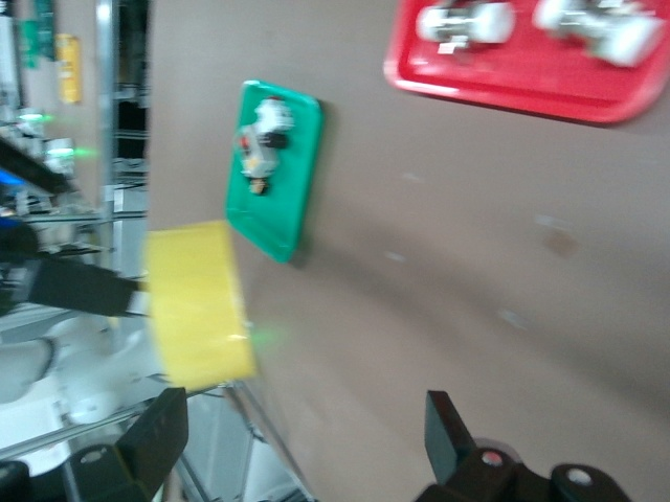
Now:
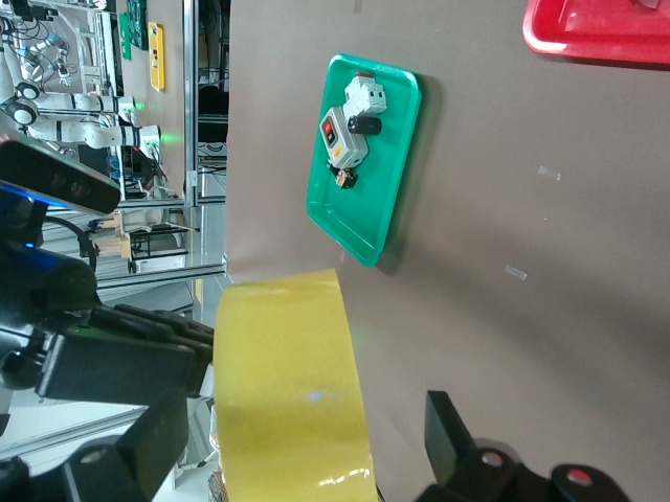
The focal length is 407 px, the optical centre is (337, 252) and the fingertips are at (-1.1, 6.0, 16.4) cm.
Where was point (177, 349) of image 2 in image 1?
[115, 277]
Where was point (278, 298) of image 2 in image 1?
[188, 235]
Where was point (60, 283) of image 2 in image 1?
[16, 239]
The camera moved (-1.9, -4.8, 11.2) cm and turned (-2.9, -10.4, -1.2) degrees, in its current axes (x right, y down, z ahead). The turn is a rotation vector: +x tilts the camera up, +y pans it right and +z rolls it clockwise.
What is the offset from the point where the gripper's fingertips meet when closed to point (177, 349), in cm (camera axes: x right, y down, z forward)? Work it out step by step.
Same point in image 1: (115, 277)
Lens distortion: small
With the camera's turn undone = (115, 277) rotated by (2.9, 10.4, 1.2) degrees = (203, 252)
Disparity in y = 252 - 349 = -97 px
Pixels from centre = 252 - 252 = 0 px
Depth = (focal length × move down - pixels from centre × move ahead) / disparity = (407 × (-4.8) - 0 × 11.2) / (-97) = (-1953.6 - 0) / (-97) = -1953.6 / (-97) = 20.1 cm
Right of the camera = (x - centre x) × depth / focal length = (177 - 337) × 20.1 / 407 = -7.9 cm
Down from the camera = (y - centre y) × depth / focal length = (349 - 252) × 20.1 / 407 = 4.8 cm
Offset = (right, down, depth) - fingertips = (-7.9, 4.8, 20.1) - (-1.1, 6.0, 16.4) = (-6.8, -1.2, 3.7) cm
Is that point where the fingertips would close? no
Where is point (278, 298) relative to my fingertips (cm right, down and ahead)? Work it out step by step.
Same point in image 1: (188, 235)
Lens distortion: small
With the camera's turn undone = (188, 235) rotated by (2.9, 10.4, 1.2) degrees = (268, 213)
Disparity in y = 213 - 298 = -85 px
Pixels from centre = 213 - 252 = -39 px
Depth = (focal length × move down - pixels from centre × move ahead) / disparity = (407 × (-4.8) - (-39) × 11.2) / (-85) = (-1953.6 - (-436.8)) / (-85) = -1516.8 / (-85) = 17.8 cm
Right of the camera = (x - centre x) × depth / focal length = (278 - 337) × 17.8 / 407 = -2.6 cm
Down from the camera = (y - centre y) × depth / focal length = (298 - 252) × 17.8 / 407 = 2.0 cm
Offset = (right, down, depth) - fingertips = (-2.6, 2.0, 17.8) - (-1.1, 6.0, 16.4) = (-1.5, -4.0, 1.4) cm
Is that point where the fingertips would close? no
